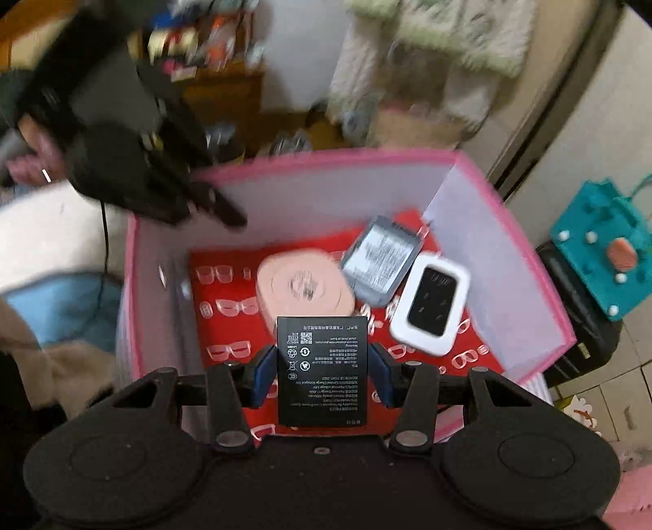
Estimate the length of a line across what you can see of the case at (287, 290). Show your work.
Real size ≈ 7.5 cm
Edges: (257, 299), (344, 276)
Apparent size = sqrt((344 - 257)^2 + (299 - 276)^2) = 90 px
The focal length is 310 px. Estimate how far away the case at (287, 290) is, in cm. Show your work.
Depth = focal length * real size / apparent size = 310 * 7.5 / 90 = 25.8 cm
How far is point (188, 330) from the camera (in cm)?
23.8
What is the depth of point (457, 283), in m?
0.276
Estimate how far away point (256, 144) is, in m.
1.117
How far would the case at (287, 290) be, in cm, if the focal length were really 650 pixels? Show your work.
Depth = focal length * real size / apparent size = 650 * 7.5 / 90 = 54.2 cm
